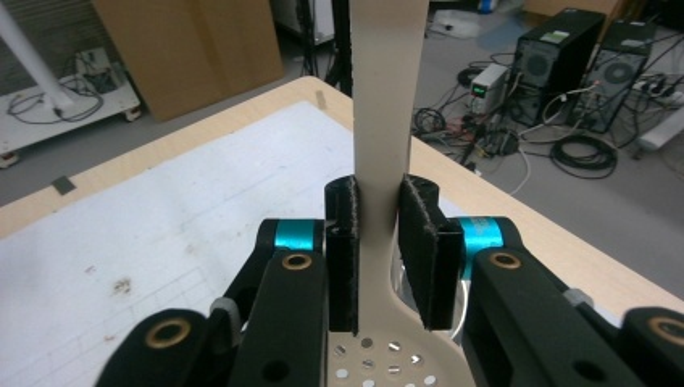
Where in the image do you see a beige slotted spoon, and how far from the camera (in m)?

(389, 121), 0.1 meters

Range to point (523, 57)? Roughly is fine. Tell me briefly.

Looks like 1.4 meters.

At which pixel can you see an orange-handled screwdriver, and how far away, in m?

I'd need a view that shows the orange-handled screwdriver, and this one doesn't.

